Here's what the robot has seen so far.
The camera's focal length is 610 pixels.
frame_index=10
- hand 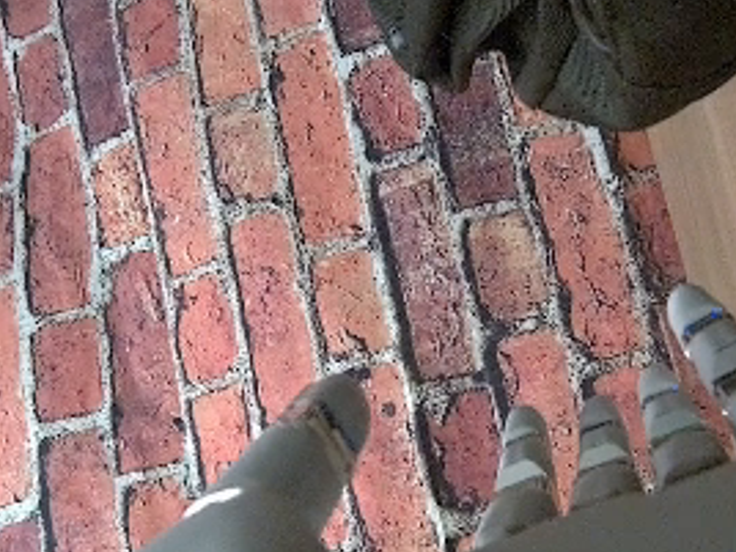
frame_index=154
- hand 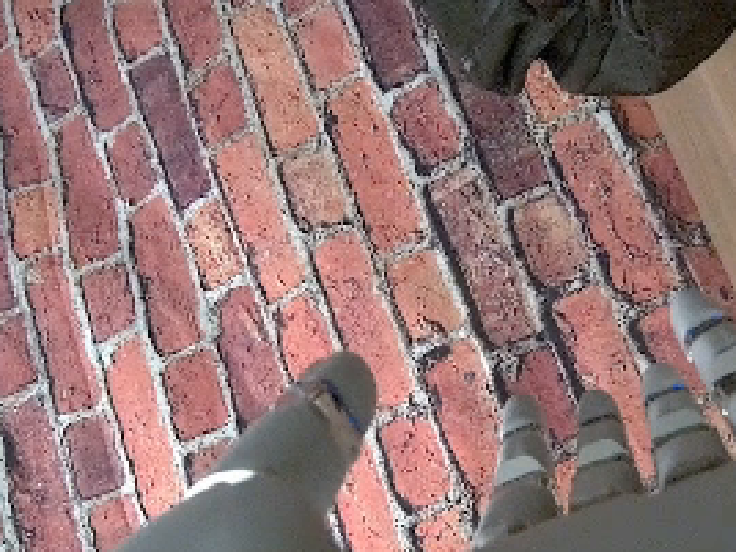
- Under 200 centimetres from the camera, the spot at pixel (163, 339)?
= Yes
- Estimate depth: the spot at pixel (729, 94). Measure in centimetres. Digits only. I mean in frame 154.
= 38
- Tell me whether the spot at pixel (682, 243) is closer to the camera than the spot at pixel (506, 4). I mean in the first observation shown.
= No
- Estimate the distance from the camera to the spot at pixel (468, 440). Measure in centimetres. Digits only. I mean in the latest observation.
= 57
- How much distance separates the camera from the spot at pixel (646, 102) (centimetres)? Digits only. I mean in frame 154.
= 59
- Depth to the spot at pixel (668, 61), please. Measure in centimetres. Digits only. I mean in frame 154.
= 24
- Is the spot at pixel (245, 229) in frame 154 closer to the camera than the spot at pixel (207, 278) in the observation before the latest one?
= No
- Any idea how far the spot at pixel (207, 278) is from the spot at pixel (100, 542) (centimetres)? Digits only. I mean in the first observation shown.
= 23
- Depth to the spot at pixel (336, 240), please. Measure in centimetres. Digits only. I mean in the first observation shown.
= 56
